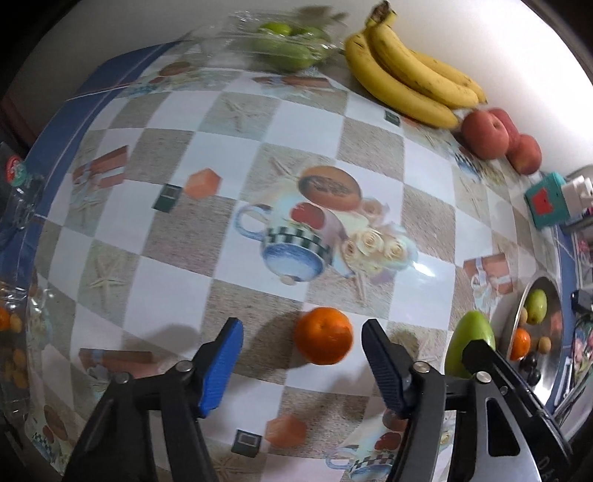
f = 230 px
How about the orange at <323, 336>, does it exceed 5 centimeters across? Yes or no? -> no
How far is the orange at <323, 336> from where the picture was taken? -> approximately 12.3 centimeters
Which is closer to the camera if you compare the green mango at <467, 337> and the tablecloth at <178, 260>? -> the green mango
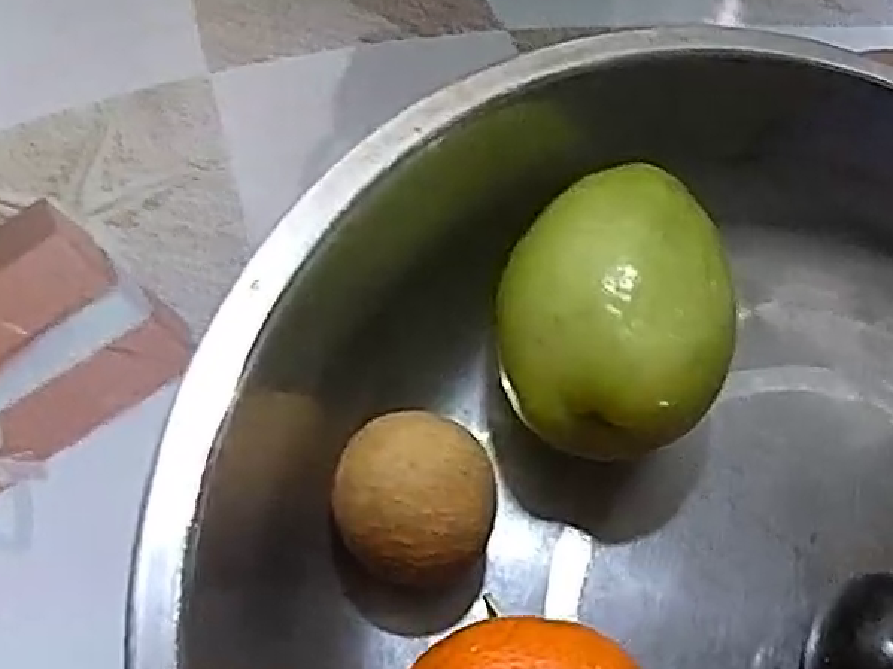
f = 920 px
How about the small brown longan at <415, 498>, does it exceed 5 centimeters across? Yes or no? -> no
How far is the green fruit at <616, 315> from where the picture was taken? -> approximately 13.2 centimeters
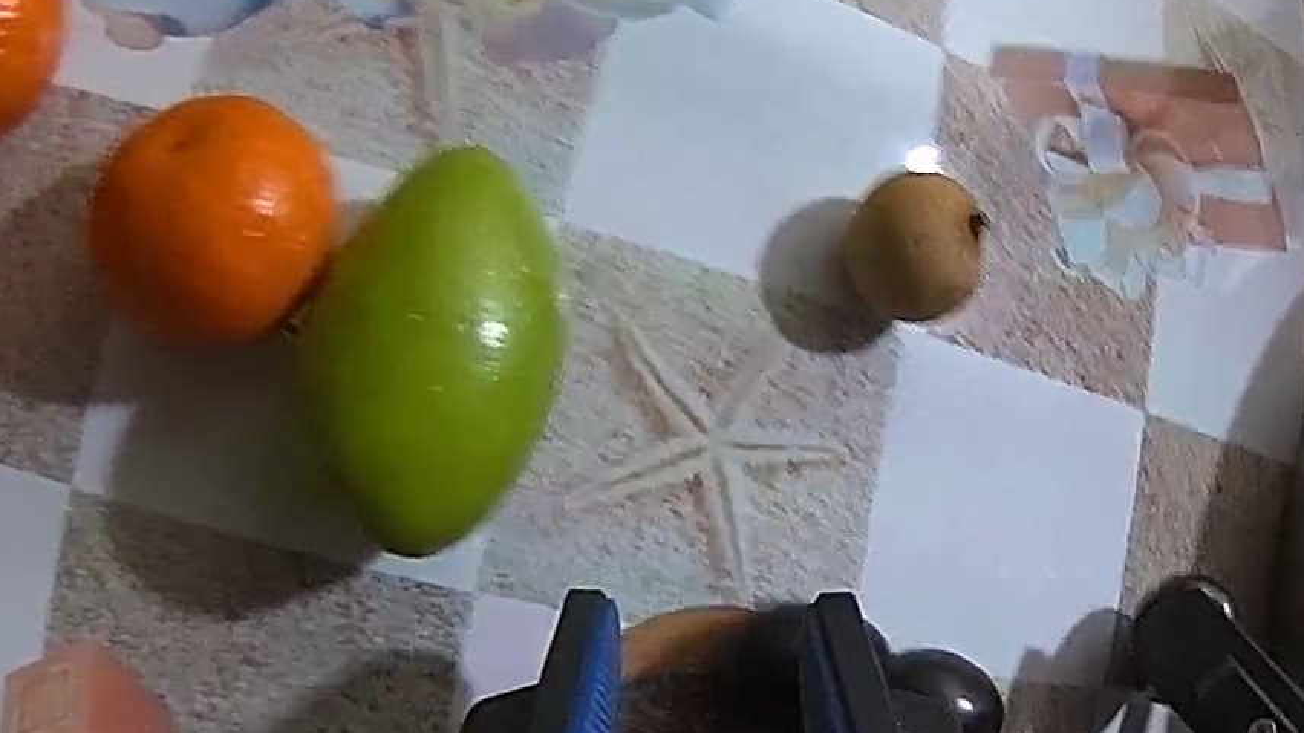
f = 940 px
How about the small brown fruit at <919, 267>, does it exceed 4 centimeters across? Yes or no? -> no
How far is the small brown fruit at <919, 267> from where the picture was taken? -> approximately 15.0 centimeters
